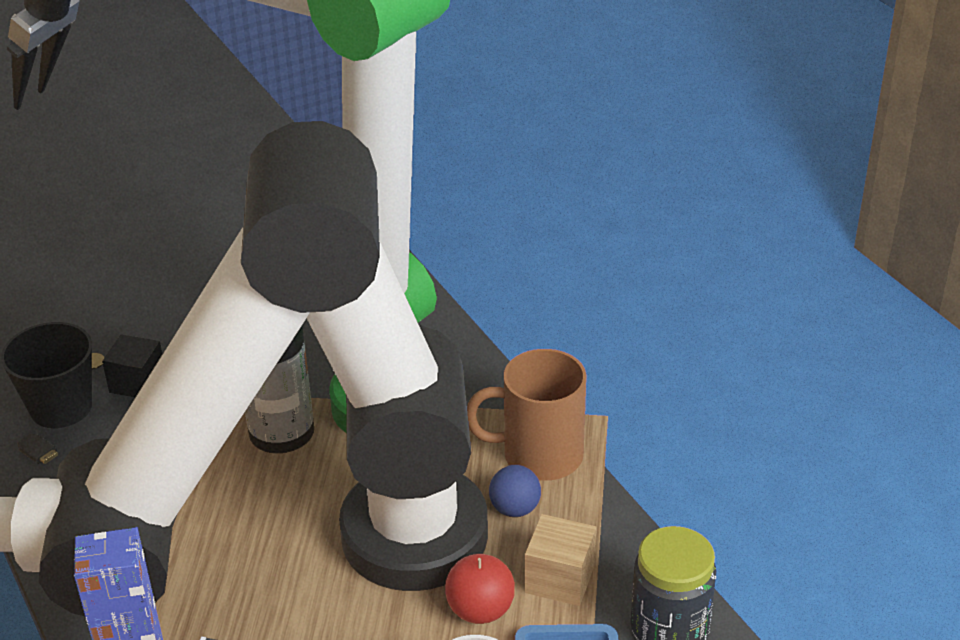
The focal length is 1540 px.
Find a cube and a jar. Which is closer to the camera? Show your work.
Cube: pixel (130, 364), depth ≈ 155.4 cm
Jar: pixel (673, 586), depth ≈ 125.7 cm
Depths: 125.7 < 155.4
Answer: jar
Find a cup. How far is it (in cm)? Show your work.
Pixel: (49, 359)
Endpoints: (46, 323), (46, 427)
Span in the image = 427 − 323 = 104 px
True span ≈ 10.5 cm
Depth = focal length × true span / span in the image = 1540 × 10.5 / 104 = 155.5 cm
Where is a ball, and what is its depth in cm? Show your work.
Pixel: (515, 491)
Endpoints: (515, 465), (515, 517)
Span in the image = 517 − 465 = 52 px
True span ≈ 4.8 cm
Depth = focal length × true span / span in the image = 1540 × 4.8 / 52 = 142.2 cm
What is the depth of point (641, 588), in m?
1.279
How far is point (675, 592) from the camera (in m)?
1.263
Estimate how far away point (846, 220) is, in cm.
304.1
